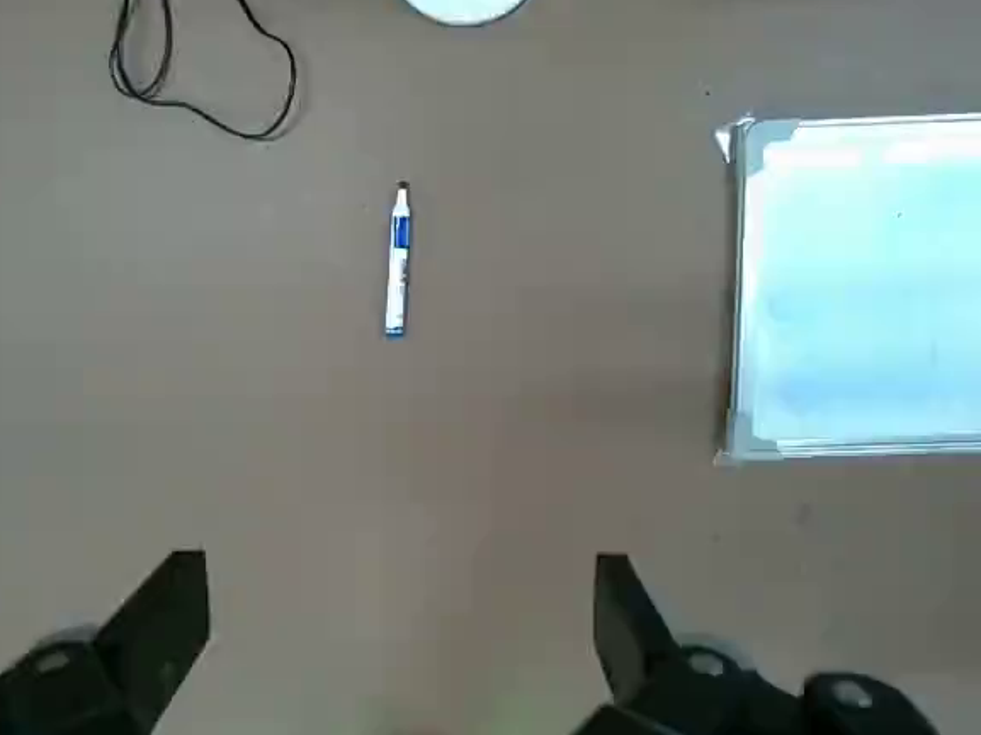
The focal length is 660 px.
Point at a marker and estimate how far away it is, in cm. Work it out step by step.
Position in the image: (400, 213)
Edges: (394, 336), (402, 183)
Span in pixels = sqrt((402 - 394)^2 + (336 - 183)^2) = 153 px
Actual span: about 13.5 cm
Depth = focal length * actual span / span in pixels = 660 * 13.5 / 153 = 58.2 cm
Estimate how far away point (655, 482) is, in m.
0.617
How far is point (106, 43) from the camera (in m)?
0.569
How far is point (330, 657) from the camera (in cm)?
66.2
